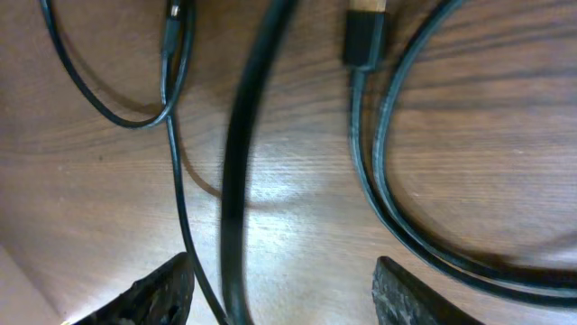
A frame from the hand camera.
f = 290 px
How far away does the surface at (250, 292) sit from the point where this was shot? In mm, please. Roughly 245 mm.
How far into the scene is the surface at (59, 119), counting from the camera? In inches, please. Roughly 10.0 in.
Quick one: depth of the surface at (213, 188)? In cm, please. Roughly 20.3 cm.
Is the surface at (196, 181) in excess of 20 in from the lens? No.
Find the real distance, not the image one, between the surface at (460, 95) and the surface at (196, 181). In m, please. Roughly 0.167 m.
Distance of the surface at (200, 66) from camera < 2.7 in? No.
